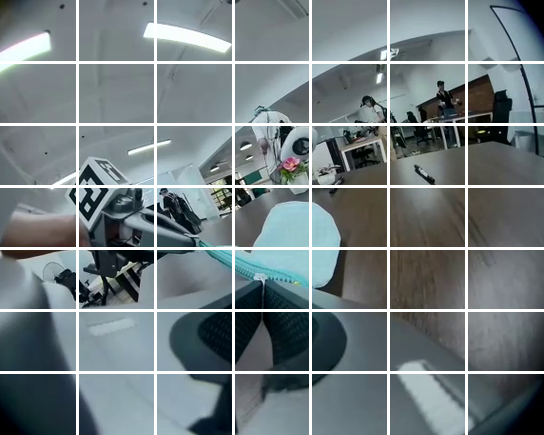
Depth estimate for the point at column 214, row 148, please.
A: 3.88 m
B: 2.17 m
A
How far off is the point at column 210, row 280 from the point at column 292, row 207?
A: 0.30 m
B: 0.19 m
B
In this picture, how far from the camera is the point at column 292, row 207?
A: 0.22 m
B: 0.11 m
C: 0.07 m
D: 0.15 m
A
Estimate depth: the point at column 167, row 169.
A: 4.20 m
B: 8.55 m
A
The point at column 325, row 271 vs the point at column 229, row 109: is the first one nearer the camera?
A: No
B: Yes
B
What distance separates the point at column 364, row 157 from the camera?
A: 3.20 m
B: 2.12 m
A
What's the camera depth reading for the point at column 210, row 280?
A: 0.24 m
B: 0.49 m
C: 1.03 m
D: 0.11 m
A
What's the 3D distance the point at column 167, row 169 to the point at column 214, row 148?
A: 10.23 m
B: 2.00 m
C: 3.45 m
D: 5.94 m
B
